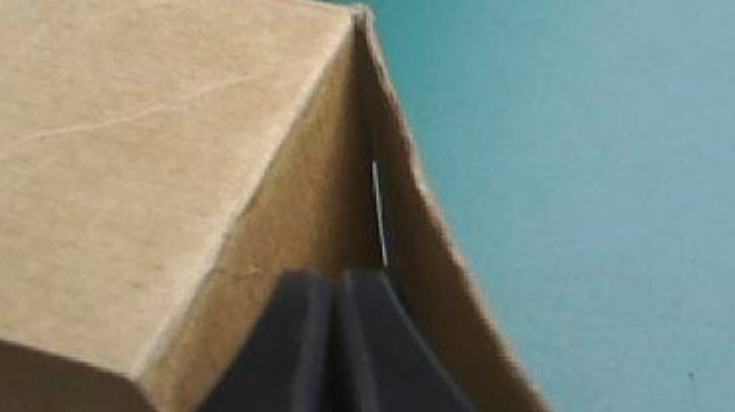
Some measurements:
jaws-to-box @ 4,187 translation: 5 centimeters left / 0 centimeters up / 4 centimeters forward
